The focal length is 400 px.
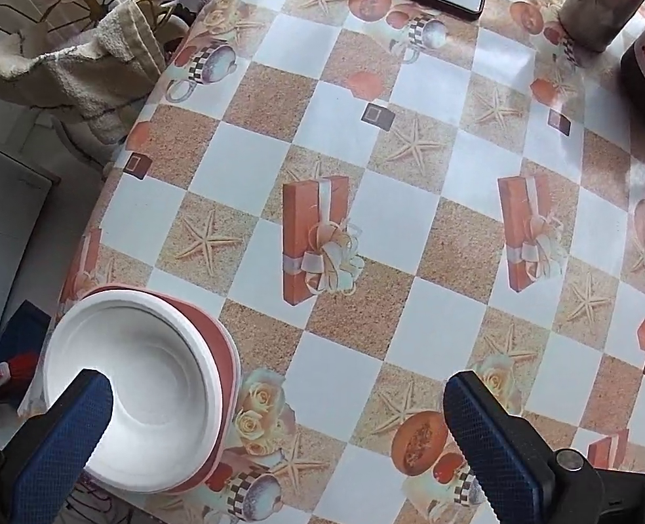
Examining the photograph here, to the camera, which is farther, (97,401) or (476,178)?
(476,178)

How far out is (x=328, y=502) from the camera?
230 millimetres

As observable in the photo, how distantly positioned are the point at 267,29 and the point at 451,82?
150 millimetres

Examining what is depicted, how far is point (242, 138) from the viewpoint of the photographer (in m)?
0.27

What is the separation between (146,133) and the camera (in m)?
0.27

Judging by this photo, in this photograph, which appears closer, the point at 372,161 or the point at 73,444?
the point at 73,444

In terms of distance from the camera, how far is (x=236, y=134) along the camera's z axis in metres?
0.27

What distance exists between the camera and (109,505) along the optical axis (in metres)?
0.70

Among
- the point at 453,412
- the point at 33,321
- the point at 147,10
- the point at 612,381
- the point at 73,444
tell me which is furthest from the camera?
the point at 33,321

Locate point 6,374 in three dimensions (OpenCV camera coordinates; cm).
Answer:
(-69.7, 26.0, 67.3)

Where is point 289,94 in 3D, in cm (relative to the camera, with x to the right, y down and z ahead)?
(-2.2, -12.1, 27.3)

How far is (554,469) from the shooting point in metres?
0.07

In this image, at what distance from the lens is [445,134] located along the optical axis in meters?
0.27

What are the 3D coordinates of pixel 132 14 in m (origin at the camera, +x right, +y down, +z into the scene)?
(-0.173, -0.235, 0.297)

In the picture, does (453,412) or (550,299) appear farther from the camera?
(550,299)

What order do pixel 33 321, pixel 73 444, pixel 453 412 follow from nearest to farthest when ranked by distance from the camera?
pixel 73 444 < pixel 453 412 < pixel 33 321

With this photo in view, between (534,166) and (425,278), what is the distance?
4.93 inches

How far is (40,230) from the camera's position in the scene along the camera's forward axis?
0.78 m

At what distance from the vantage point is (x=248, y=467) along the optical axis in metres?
0.23

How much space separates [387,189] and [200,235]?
5.02 inches

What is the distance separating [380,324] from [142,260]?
0.16 m

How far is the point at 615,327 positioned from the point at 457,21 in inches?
10.99

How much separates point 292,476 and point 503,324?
16.9 centimetres
